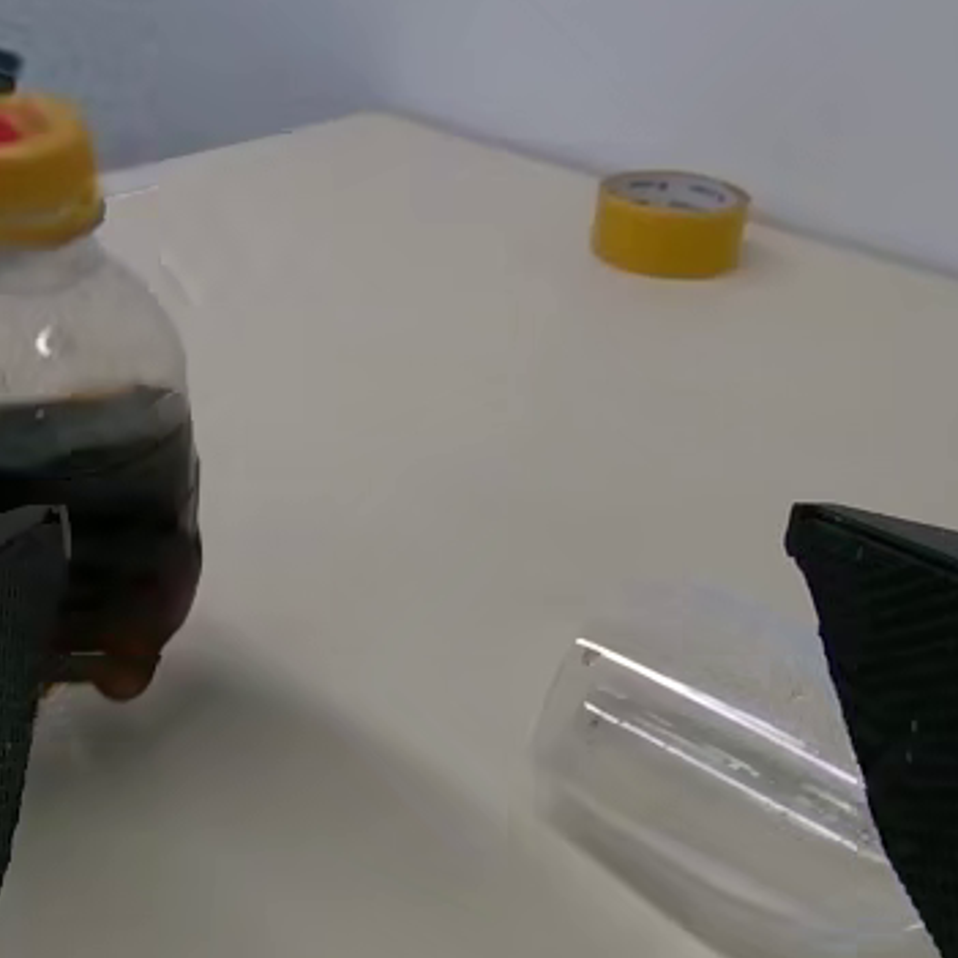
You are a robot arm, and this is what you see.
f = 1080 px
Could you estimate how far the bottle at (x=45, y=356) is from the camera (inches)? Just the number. 8.9
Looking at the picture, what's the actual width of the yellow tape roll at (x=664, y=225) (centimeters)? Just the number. 8.0
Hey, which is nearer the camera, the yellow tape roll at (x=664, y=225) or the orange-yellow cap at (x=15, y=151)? orange-yellow cap
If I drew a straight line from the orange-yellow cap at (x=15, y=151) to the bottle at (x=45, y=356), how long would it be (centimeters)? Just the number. 4.2
